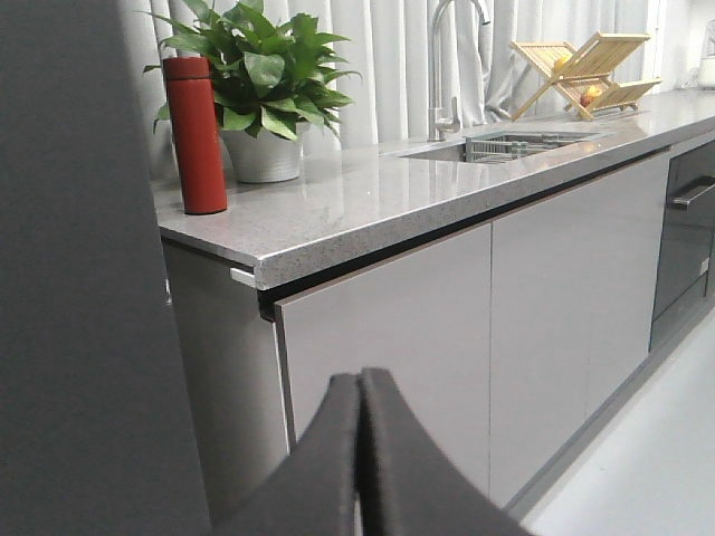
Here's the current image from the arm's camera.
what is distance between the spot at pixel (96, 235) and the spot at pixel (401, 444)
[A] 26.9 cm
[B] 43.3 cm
B
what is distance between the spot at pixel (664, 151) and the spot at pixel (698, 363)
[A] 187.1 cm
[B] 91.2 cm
B
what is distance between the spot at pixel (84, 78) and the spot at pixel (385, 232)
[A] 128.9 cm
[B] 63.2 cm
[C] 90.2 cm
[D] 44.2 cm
D
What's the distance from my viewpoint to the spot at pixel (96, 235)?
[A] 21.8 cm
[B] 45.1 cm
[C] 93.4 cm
B
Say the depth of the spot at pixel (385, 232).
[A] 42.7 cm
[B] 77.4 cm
B
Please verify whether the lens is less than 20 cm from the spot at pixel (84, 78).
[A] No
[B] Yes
A
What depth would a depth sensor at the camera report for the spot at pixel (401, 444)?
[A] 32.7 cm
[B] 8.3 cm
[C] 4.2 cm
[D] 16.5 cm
B
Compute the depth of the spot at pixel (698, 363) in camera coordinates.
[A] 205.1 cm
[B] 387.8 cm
A
